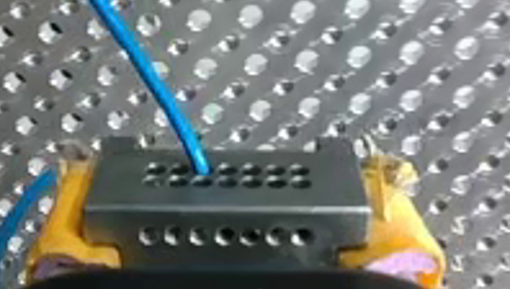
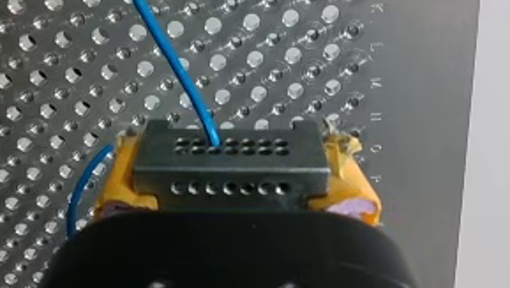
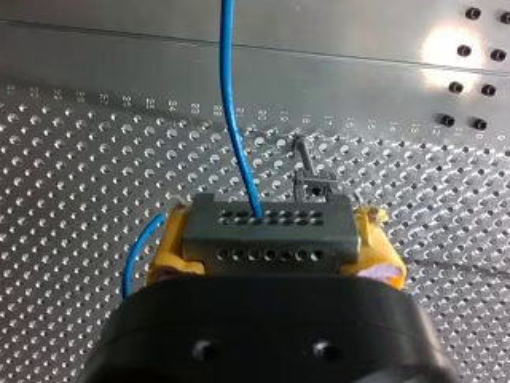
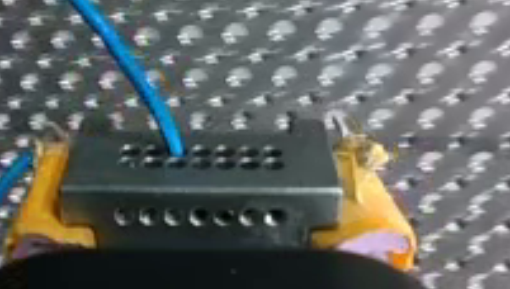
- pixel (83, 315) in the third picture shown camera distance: 0.535 metres.
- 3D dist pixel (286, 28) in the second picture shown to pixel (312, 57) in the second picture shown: 0.023 metres.
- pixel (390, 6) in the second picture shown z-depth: 0.293 metres.
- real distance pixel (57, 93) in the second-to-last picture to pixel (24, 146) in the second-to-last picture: 0.064 metres.
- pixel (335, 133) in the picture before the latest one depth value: 0.458 metres.
